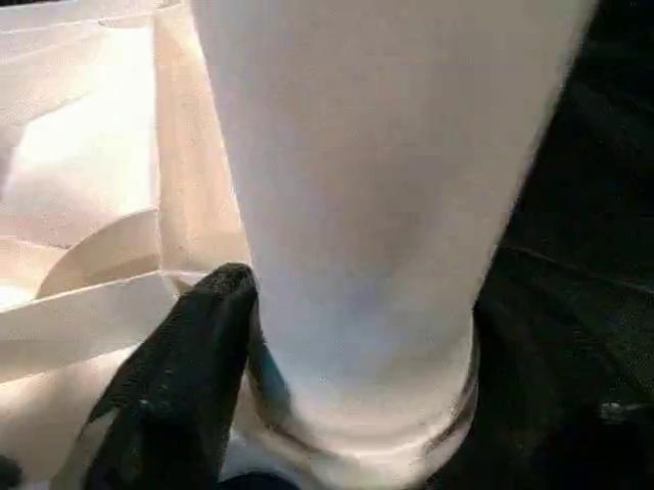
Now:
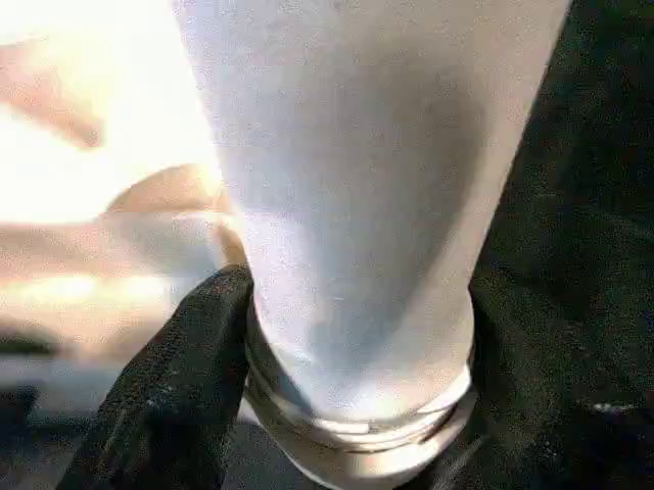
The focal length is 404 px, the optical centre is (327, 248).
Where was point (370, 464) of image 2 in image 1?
out of view
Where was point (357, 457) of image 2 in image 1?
out of view
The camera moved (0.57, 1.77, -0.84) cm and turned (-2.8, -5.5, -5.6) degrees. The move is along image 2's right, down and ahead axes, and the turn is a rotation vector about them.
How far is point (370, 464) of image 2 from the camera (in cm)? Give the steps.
Match in image 1: out of view, so can't triangulate
Estimated depth ≈ 8.4 cm
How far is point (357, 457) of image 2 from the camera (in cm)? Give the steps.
Match in image 1: out of view, so can't triangulate
Estimated depth ≈ 8.4 cm
